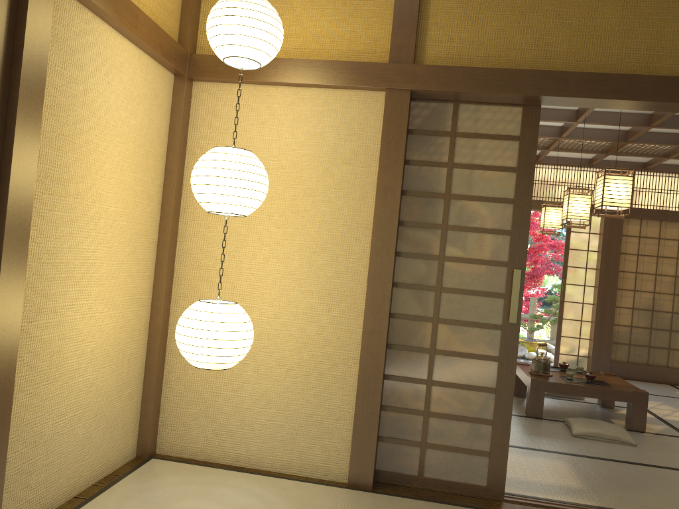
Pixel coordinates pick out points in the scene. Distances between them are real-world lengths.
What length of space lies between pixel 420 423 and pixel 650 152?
18.4 feet

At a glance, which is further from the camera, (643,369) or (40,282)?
(643,369)

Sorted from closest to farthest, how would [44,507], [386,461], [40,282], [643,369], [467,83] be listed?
[40,282]
[44,507]
[467,83]
[386,461]
[643,369]

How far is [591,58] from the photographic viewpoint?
318cm

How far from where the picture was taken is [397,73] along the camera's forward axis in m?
3.27

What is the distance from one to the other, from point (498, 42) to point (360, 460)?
8.00ft

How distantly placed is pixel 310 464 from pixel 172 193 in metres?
1.75

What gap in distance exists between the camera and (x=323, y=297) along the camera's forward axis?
11.0 ft

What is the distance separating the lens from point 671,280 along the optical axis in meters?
8.08

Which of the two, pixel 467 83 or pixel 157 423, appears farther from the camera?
pixel 157 423

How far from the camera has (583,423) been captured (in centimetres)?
489

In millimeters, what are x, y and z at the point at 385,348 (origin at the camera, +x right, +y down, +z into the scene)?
(255, 523, 3257)

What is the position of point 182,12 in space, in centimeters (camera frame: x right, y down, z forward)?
(-92, -141, 343)

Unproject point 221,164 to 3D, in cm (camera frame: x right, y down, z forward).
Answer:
(-52, -40, 259)

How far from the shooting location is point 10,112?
6.97ft

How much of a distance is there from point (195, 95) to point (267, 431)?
2.02 metres

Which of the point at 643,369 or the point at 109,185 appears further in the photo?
the point at 643,369

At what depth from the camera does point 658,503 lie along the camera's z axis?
11.3 feet

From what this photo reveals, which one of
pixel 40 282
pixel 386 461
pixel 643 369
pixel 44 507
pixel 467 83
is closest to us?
pixel 40 282

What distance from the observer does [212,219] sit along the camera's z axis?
3476mm

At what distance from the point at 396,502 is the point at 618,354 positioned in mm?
6190

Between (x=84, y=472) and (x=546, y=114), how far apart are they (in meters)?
5.34

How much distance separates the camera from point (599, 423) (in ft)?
16.3
